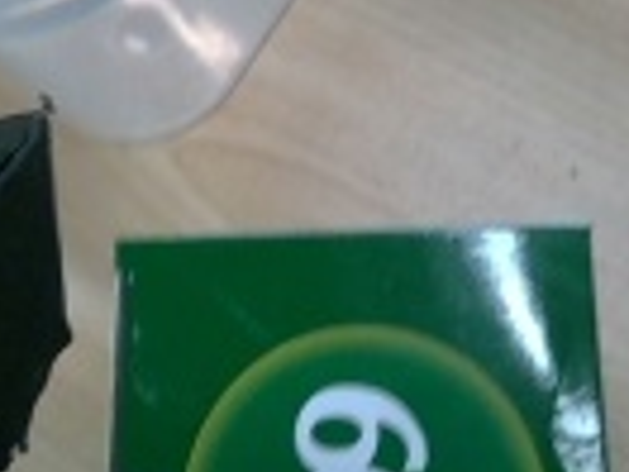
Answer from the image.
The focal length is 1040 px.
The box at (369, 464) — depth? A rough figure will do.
Roughly 0.15 m from the viewpoint.
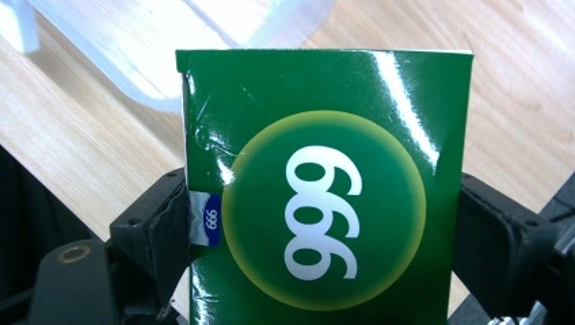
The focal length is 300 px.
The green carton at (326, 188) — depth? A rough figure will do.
Roughly 0.08 m from the viewpoint.
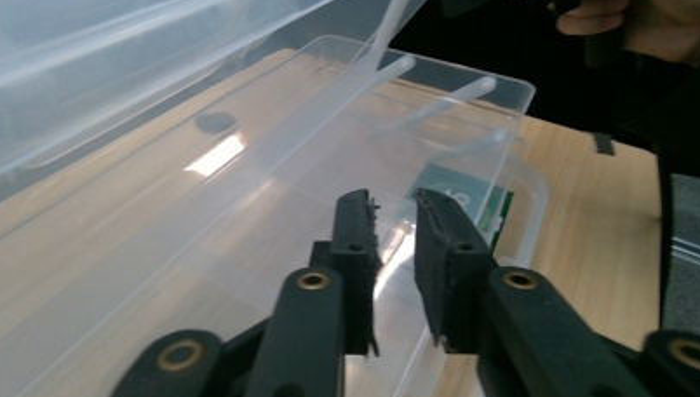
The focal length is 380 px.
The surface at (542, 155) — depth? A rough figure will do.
Roughly 0.46 m from the viewpoint.
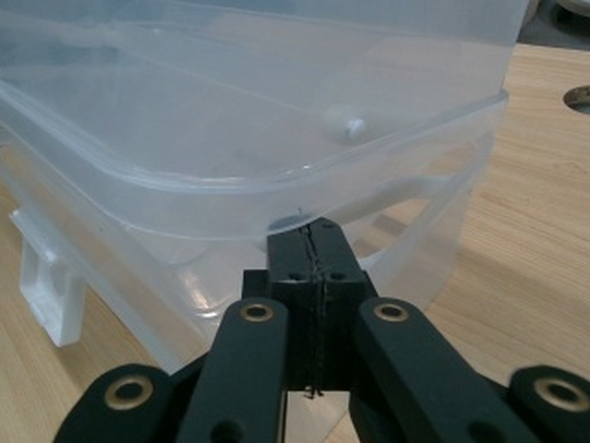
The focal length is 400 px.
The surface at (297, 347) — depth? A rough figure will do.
Roughly 0.08 m from the viewpoint.
